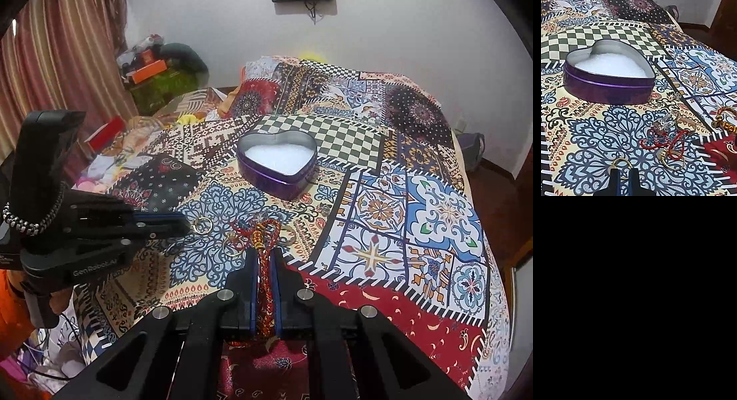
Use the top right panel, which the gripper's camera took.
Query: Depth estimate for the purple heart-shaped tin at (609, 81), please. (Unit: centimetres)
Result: 18.1 cm
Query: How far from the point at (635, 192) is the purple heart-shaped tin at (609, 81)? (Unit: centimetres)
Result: 11.6 cm
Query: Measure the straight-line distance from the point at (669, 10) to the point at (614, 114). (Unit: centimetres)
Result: 158.7 cm
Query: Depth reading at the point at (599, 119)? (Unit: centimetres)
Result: 17.4 cm
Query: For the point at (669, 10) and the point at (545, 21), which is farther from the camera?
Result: the point at (669, 10)
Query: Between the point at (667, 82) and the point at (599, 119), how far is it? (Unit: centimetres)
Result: 12.0 cm
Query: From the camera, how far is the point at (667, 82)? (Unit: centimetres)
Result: 25.6 cm
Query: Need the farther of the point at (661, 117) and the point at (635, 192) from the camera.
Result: the point at (661, 117)
